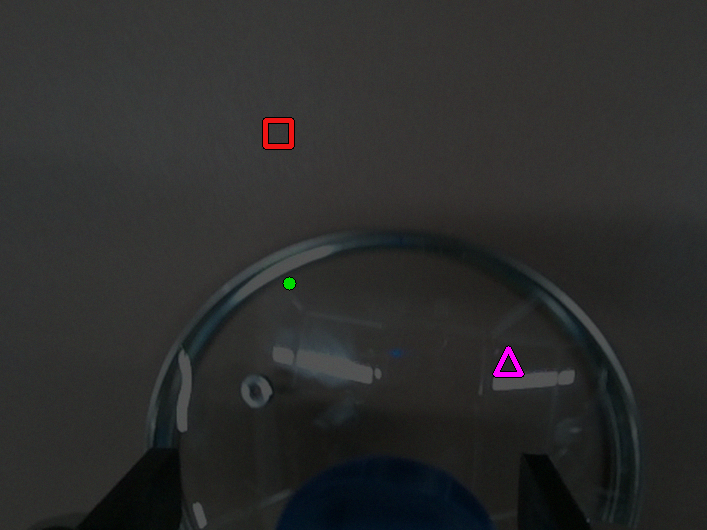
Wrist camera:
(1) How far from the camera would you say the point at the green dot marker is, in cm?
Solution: 19.8 cm
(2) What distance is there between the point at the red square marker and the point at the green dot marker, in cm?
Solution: 5.0 cm
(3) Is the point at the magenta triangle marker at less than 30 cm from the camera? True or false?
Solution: true
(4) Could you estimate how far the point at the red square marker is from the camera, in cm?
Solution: 19.3 cm
